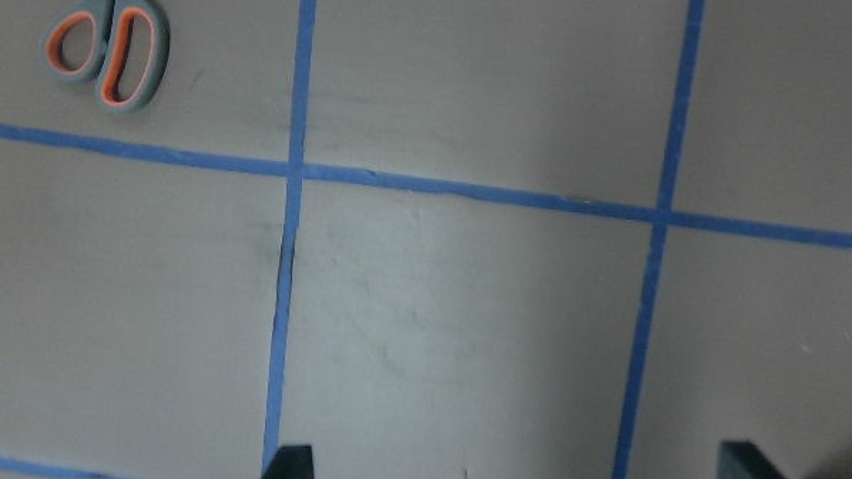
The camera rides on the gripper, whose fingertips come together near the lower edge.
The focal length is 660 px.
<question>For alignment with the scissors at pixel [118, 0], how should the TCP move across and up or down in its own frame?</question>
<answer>Go 23.3 centimeters to the left and 17.0 centimeters up.</answer>
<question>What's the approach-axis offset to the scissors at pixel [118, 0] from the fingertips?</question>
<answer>Around 28.3 centimeters forward.</answer>
